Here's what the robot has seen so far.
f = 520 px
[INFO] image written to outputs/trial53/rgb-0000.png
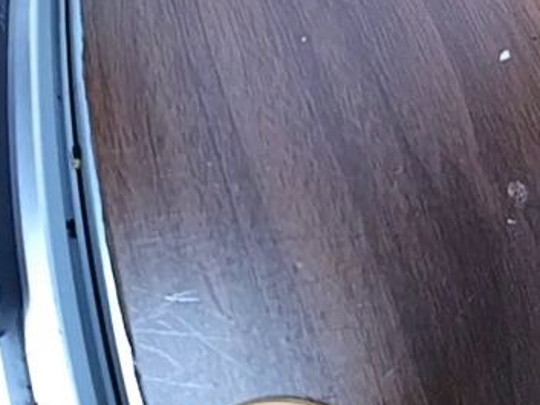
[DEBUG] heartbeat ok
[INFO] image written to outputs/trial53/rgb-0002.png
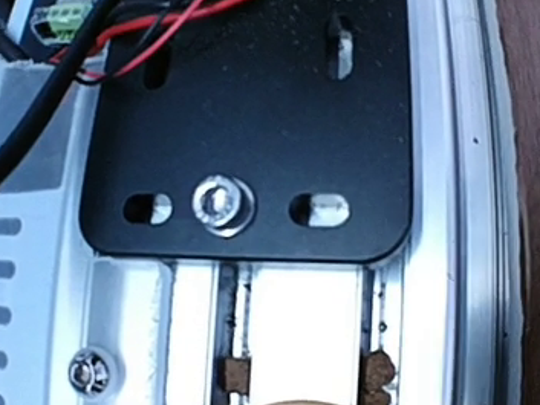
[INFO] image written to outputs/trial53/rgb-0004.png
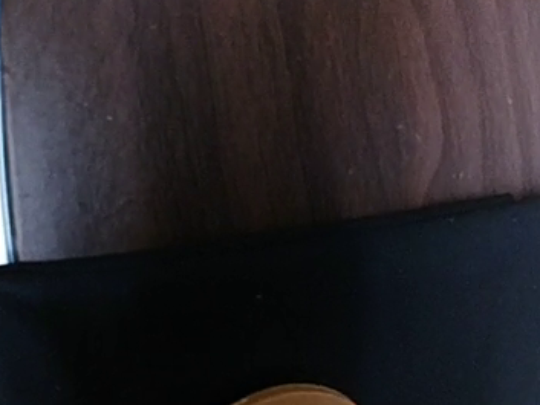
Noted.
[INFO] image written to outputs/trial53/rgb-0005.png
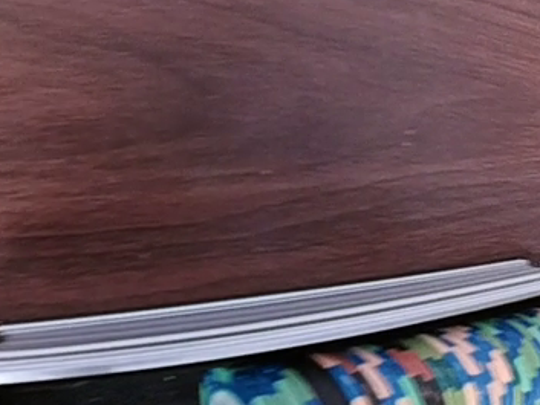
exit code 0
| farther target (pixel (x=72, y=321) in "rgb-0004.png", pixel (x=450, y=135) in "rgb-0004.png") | pixel (x=450, y=135) in "rgb-0004.png" |
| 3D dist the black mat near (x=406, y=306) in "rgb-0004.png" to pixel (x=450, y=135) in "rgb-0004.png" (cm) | 4.5 |
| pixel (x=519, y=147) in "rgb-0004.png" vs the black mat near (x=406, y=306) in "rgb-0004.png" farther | pixel (x=519, y=147) in "rgb-0004.png" |
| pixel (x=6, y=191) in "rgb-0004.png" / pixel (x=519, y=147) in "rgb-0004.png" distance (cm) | 12.8 |
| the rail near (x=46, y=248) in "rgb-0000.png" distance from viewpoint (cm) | 11.1 |
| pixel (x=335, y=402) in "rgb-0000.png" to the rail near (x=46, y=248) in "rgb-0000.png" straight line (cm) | 7.2 |
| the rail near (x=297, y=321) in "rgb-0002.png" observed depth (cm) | 10.1 |
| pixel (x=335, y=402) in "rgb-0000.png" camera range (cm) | 9.7 |
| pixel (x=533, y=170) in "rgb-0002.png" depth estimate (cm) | 9.8 |
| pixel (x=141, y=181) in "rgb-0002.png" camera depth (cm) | 10.7 |
